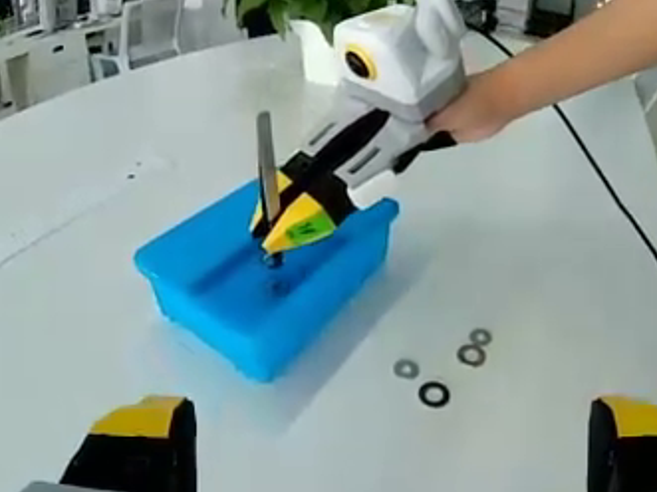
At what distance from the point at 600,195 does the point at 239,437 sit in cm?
47.1

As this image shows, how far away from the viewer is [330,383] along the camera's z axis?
24.9cm

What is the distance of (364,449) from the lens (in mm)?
212

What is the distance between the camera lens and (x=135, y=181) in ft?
1.50

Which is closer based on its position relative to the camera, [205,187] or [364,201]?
[364,201]

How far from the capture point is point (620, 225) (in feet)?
1.25

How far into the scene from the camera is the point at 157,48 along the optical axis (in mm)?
2281

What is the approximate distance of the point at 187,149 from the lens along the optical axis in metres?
0.52

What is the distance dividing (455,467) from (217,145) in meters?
0.47

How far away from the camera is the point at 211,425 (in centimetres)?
22.4

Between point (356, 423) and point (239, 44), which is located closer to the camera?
point (356, 423)

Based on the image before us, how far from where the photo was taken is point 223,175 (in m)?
0.47

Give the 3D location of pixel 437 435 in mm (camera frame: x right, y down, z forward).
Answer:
(58, 109, 216)

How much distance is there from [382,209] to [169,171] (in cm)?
28.9

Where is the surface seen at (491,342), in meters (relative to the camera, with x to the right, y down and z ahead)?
(0.110, 0.068, 0.269)

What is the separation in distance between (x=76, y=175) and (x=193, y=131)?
0.18m

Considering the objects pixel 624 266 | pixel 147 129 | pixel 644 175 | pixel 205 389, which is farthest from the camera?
pixel 147 129

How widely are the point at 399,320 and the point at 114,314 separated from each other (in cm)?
21.6

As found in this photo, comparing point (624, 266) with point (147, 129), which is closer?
point (624, 266)

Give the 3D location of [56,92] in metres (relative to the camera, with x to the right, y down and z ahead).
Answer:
(-1.701, -0.876, 2.048)

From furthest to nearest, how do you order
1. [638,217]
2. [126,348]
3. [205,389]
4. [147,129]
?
[147,129], [638,217], [126,348], [205,389]

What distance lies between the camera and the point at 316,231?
0.28 meters

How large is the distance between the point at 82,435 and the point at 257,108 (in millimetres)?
566
